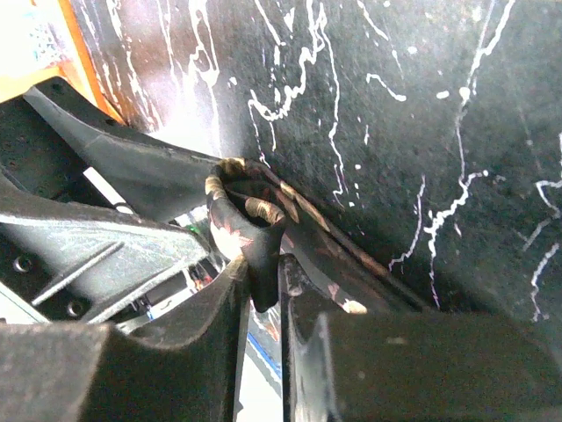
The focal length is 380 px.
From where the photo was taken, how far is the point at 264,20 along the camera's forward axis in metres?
0.128

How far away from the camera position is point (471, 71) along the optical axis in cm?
7.8

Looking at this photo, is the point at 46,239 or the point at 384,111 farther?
the point at 46,239

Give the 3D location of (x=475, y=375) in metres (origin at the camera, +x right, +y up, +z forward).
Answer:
(0.016, -0.013, 0.031)

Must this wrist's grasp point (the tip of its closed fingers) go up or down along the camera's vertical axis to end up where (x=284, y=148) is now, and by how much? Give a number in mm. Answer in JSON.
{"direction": "up", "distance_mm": 45}

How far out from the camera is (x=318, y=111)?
0.414ft

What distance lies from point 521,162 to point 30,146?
0.218 metres

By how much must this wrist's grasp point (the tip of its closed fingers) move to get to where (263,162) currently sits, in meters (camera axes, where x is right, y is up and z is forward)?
(-0.001, 0.041, 0.026)

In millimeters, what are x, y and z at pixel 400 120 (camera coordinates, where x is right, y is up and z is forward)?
(31, 24, 99)

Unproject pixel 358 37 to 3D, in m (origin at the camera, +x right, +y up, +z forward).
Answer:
(0.020, 0.045, 0.099)

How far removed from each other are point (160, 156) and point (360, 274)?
121 mm

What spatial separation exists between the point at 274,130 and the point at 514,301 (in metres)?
0.103

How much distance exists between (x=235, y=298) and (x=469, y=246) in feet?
0.221

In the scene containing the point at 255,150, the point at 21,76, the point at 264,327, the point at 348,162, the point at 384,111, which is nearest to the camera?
the point at 384,111

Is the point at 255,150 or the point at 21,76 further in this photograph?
the point at 21,76

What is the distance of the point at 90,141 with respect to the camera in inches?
8.09

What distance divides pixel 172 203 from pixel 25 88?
0.324 metres

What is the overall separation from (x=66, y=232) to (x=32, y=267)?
0.089 feet

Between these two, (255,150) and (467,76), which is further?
(255,150)

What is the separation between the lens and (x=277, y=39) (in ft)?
0.414

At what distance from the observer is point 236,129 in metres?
0.184

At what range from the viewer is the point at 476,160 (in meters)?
0.087

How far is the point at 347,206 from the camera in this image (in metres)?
0.137

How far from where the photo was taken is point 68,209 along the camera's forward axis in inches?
6.10

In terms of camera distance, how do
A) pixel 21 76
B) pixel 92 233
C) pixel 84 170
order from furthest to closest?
pixel 21 76, pixel 84 170, pixel 92 233

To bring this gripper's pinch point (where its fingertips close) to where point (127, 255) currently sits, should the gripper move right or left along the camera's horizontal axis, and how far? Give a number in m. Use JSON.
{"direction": "left", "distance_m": 0.058}

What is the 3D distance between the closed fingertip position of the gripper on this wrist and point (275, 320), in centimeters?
14.1
